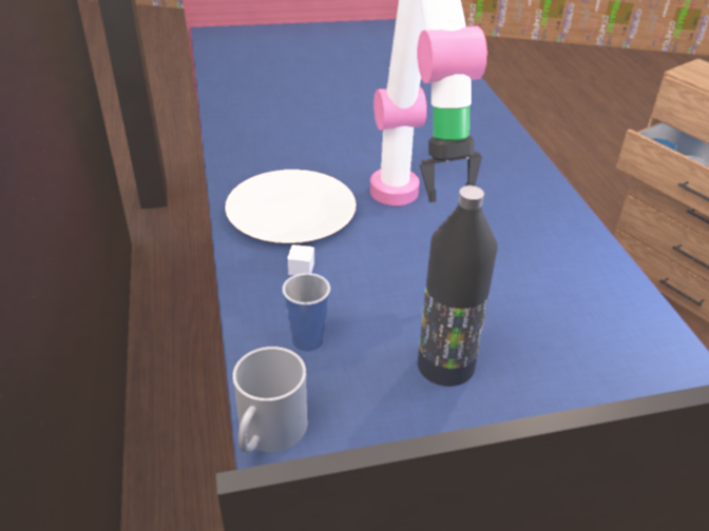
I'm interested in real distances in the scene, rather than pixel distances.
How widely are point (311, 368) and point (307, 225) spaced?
35.7cm

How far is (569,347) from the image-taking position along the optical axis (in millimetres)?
1098

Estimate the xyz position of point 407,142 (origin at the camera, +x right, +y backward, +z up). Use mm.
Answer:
(101, -1331, 233)

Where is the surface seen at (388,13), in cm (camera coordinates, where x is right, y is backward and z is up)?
(10.7, -219.1, 78.7)

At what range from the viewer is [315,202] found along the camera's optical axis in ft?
4.56

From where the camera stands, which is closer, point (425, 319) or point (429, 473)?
point (429, 473)

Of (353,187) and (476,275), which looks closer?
(476,275)

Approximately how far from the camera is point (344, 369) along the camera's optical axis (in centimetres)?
105.4

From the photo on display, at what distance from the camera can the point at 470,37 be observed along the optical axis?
978 mm

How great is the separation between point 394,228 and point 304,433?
0.50 meters

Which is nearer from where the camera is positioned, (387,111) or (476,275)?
(476,275)

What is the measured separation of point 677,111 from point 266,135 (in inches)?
50.62

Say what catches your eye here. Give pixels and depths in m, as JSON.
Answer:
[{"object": "mug", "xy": [270, 415], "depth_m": 0.891}, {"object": "block", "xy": [301, 260], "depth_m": 1.198}, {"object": "bottle", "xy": [457, 292], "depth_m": 0.915}, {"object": "plate", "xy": [290, 205], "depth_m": 1.379}]

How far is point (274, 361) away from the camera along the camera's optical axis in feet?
3.14

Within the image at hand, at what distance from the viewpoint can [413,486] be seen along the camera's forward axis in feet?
2.04

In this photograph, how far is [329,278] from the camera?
1.22m

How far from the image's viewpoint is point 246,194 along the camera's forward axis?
139.1 cm

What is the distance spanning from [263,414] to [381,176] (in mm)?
649
